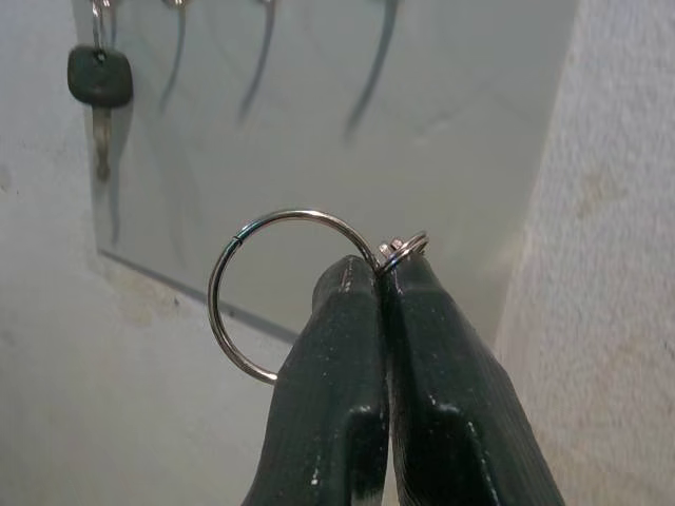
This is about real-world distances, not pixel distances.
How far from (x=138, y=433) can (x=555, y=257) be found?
0.356m

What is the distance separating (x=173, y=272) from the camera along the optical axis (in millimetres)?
273

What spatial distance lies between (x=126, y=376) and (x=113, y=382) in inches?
0.97

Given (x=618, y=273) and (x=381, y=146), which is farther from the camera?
(x=381, y=146)

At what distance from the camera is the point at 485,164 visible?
0.156 metres

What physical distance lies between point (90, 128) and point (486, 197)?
266 millimetres

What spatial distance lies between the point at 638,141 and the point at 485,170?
47mm

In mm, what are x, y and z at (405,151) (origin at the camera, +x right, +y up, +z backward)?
(28, 39, -170)

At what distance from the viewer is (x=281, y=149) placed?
0.203m

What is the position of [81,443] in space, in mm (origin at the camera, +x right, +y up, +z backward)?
(-258, -198, -426)

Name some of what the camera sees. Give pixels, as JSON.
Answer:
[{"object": "silver key ring", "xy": [285, 214]}]

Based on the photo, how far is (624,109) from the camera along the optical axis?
13.2 centimetres

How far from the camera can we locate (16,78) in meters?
0.329

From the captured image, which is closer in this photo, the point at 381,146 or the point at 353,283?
the point at 353,283

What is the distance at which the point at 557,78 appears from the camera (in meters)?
0.139

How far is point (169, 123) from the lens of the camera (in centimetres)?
24.2

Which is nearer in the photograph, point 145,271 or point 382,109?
point 382,109

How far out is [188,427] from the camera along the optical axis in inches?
12.26
